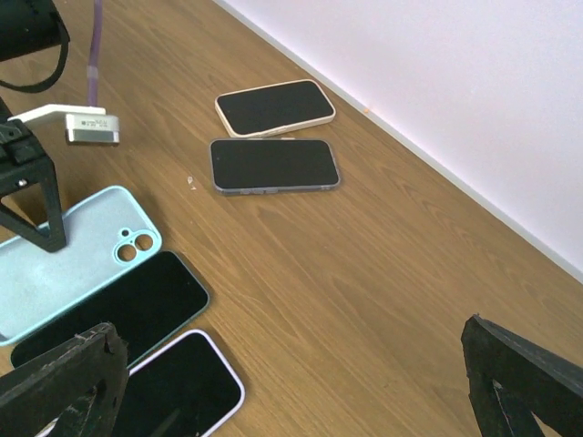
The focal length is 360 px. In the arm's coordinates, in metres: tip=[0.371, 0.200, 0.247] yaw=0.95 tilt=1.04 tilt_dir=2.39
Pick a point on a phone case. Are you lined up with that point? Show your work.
Phone case: pixel (43, 282)
Going straight down, the gripper lands at: (237, 411)
Offset right in the image ≈ -0.171 m
Offset up in the image ≈ 0.094 m
Image right, in the arm's axes = (cos(yaw), sin(yaw)) = (cos(0.95), sin(0.95)) = (0.582, 0.813)
Image up, in the arm's axes = (-sin(yaw), cos(yaw)) = (-0.813, 0.582)
Move = offset right × image right + offset up × image up = -0.171 × (0.582, 0.813) + 0.094 × (-0.813, 0.582) = (-0.176, -0.084) m
New position = tip + move = (0.371, 0.200) + (-0.176, -0.084) = (0.195, 0.116) m
Distance to move = √((-0.176)² + (-0.084)²) = 0.195 m
Lined up (within 0.02 m)? 0.195 ≥ 0.02, so no
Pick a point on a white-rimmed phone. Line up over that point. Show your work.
White-rimmed phone: pixel (280, 108)
Going straight down, the gripper lands at: (237, 411)
Offset right in the image ≈ 0.028 m
Offset up in the image ≈ 0.347 m
Image right, in the arm's axes = (cos(yaw), sin(yaw)) = (cos(0.95), sin(0.95)) = (0.582, 0.813)
Image up, in the arm's axes = (-sin(yaw), cos(yaw)) = (-0.813, 0.582)
Move = offset right × image right + offset up × image up = 0.028 × (0.582, 0.813) + 0.347 × (-0.813, 0.582) = (-0.266, 0.225) m
New position = tip + move = (0.371, 0.200) + (-0.266, 0.225) = (0.105, 0.425) m
Distance to move = √((-0.266)² + 0.225²) = 0.348 m
Lined up already (within 0.02 m)? 0.348 ≥ 0.02, so no
